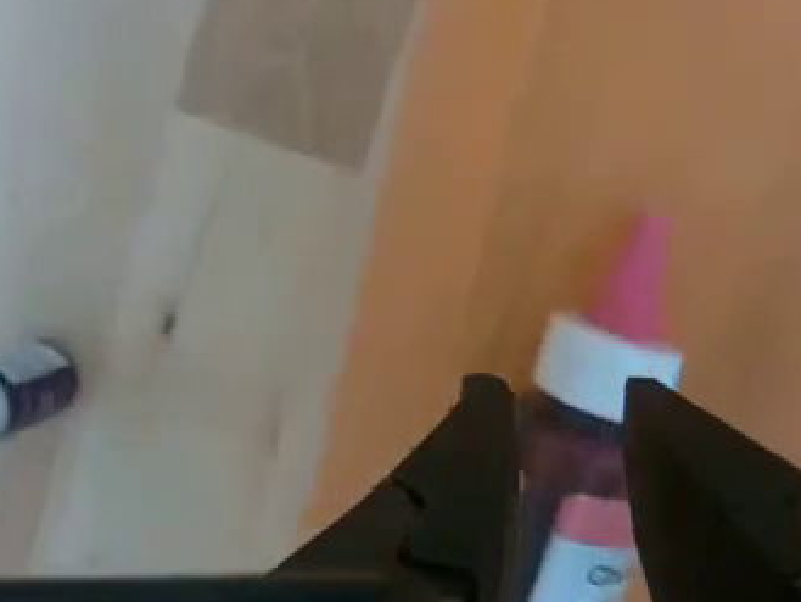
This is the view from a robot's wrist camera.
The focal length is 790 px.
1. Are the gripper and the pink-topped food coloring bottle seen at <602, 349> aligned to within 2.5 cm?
Yes
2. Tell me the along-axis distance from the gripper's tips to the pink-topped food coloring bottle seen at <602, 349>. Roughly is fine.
4 cm
